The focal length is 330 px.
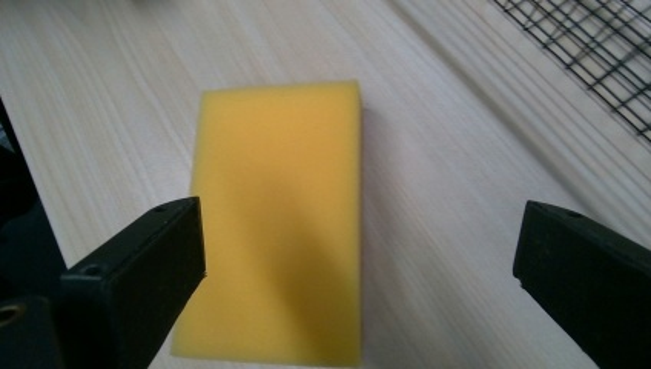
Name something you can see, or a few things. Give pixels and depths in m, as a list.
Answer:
- sponge (284, 214): 0.129 m

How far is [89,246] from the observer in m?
0.176

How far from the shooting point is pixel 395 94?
16.3 centimetres

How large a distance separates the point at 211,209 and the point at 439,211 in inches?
3.85

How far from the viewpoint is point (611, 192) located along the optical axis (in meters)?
0.137

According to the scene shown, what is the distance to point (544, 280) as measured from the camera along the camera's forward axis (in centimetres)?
8.1

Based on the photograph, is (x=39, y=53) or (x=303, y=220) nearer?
(x=303, y=220)

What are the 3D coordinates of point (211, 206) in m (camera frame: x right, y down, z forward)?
(-0.046, 0.009, 0.136)

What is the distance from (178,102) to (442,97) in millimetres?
140

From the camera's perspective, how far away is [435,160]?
0.153 meters

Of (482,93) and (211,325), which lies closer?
(211,325)

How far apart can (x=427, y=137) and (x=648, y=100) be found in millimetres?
92

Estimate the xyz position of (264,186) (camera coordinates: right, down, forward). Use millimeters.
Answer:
(-24, 1, 133)

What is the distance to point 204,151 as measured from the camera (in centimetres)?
14.2

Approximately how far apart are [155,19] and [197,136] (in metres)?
0.109

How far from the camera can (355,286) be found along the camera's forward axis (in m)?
0.119

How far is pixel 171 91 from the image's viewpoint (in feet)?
0.618

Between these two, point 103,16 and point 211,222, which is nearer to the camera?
point 211,222
